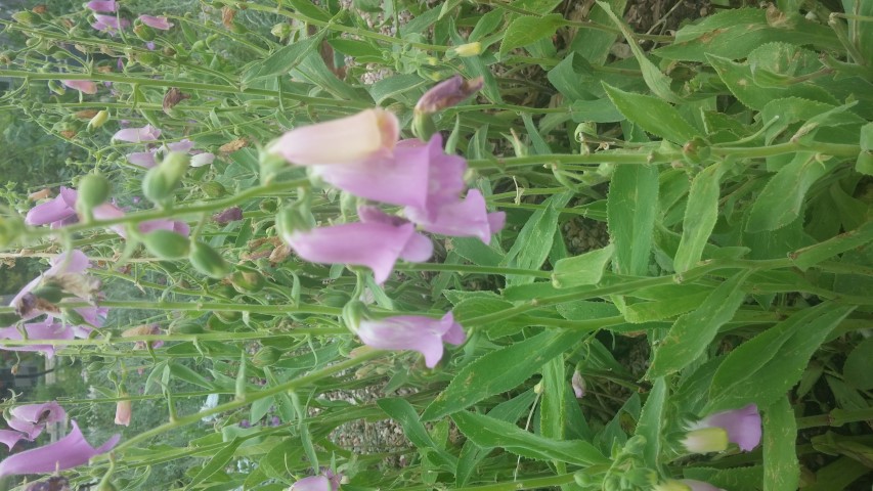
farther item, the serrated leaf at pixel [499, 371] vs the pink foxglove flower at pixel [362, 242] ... The serrated leaf
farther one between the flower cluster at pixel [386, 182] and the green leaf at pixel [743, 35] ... The green leaf
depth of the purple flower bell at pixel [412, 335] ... 41.9 cm
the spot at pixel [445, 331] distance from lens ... 41.6 cm
